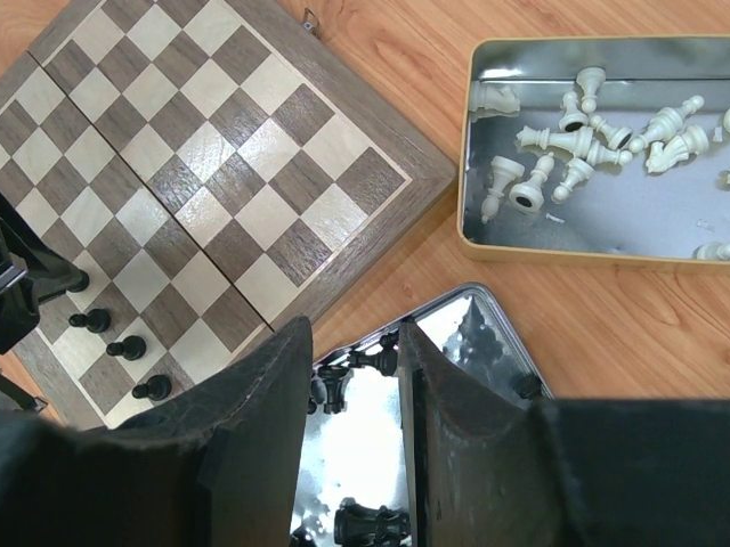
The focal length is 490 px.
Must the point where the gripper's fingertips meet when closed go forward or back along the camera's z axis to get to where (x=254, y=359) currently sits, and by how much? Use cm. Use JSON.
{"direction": "back", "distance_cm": 4.0}

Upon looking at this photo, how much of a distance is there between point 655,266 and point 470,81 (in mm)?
138

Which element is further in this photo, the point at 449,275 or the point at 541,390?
the point at 449,275

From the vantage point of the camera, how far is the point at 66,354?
12.55 inches

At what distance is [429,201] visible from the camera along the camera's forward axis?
0.919ft

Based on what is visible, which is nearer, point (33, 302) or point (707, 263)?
point (33, 302)

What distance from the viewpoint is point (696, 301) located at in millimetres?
271

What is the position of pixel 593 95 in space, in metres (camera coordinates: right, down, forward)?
(0.133, -0.104, 0.280)

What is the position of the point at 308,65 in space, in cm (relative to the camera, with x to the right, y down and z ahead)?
(-3.5, -13.0, 30.5)

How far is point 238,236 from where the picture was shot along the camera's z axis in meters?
0.301

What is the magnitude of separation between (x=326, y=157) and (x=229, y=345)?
0.127m

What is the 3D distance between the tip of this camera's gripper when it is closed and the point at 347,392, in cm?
16.3

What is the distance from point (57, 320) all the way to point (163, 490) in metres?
0.326

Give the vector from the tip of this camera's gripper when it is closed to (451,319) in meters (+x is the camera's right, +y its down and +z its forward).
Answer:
(0.055, 0.010, 0.143)

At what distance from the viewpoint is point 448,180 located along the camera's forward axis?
0.279 m

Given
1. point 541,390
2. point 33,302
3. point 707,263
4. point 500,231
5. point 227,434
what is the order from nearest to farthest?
point 227,434 < point 33,302 < point 707,263 < point 541,390 < point 500,231

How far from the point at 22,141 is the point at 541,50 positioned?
1.136 feet

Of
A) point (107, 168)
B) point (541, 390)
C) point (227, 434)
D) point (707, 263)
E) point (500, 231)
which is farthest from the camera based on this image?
point (107, 168)

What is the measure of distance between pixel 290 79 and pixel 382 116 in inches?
2.58

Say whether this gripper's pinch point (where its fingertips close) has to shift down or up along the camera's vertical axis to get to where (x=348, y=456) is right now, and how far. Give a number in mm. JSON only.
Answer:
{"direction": "down", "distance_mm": 95}

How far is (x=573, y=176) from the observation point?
0.913 ft

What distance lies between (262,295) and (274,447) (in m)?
0.204

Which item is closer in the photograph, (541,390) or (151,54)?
(541,390)

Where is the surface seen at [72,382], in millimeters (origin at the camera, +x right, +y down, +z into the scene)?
(-188, 70, 316)

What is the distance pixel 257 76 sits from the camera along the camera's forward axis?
0.310 m

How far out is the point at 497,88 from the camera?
0.289m

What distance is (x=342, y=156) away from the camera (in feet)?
0.963
